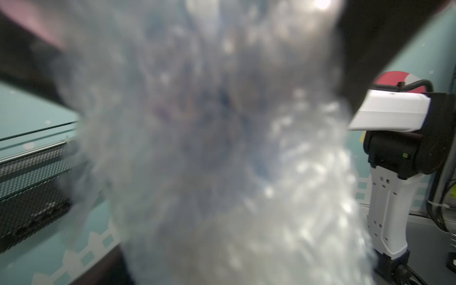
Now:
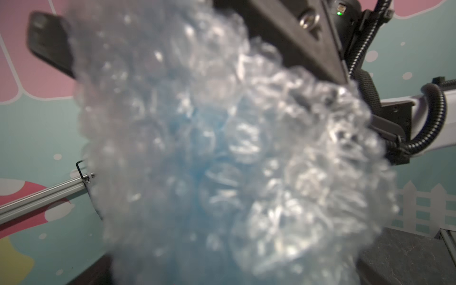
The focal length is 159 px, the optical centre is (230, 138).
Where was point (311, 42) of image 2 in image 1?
moved
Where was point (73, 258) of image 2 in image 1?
out of view
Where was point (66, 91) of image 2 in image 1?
out of view
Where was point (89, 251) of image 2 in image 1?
out of view
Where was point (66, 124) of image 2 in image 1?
out of view
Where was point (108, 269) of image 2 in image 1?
on the gripper
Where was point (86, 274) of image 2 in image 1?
on the gripper
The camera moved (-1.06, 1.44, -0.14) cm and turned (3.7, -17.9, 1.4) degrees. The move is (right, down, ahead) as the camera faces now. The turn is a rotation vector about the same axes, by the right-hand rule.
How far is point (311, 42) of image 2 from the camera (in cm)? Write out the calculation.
Match in image 1: it moved, so can't triangulate
Depth by eye ≈ 6.0 cm
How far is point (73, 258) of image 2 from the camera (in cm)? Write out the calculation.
Match in image 1: out of view, so can't triangulate
Depth by eye ≈ 41.4 cm
